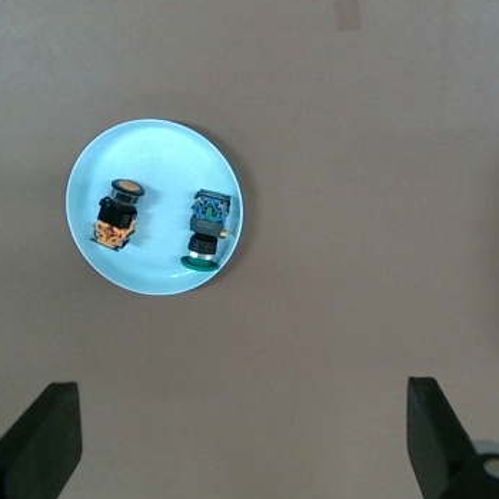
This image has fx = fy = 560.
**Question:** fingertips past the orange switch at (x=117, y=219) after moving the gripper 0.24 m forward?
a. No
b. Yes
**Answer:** a

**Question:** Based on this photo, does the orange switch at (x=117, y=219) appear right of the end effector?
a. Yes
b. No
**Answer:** b

